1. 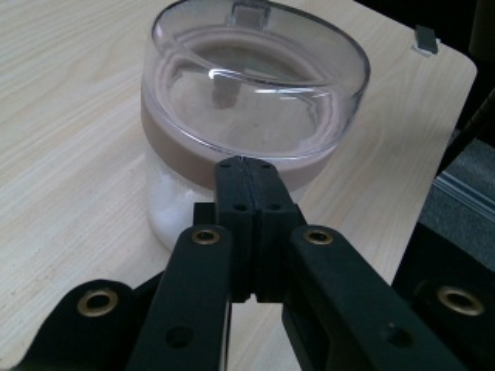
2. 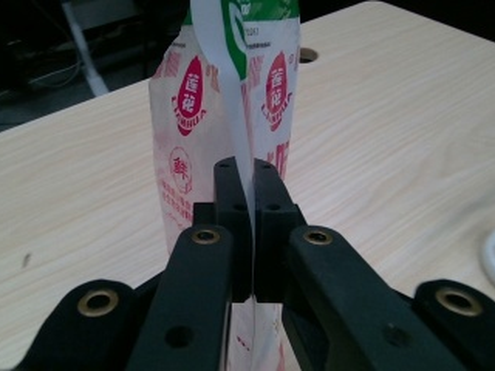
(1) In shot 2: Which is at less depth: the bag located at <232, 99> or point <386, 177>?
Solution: When the bag located at <232, 99> and point <386, 177> are compared by distance to the camera, the closer is the bag located at <232, 99>.
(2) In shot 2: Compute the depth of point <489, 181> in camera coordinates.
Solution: Point <489, 181> appears at a camera distance of 355 millimeters.
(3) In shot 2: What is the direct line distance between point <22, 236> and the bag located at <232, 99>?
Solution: The straight-line distance between point <22, 236> and the bag located at <232, 99> is 314 millimeters.
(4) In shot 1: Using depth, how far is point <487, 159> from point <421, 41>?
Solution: The segment joining point <487, 159> and point <421, 41> has a length of 1184 millimeters.
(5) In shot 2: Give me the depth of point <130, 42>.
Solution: The range from the camera to point <130, 42> is 1889 millimeters.
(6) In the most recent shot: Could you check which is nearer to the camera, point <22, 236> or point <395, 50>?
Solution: Comparing point <22, 236> and point <395, 50>, the smaller distance from the camera belongs to point <22, 236>.
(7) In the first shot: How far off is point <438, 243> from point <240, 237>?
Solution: Point <240, 237> and point <438, 243> sit about 324 millimeters from each other.
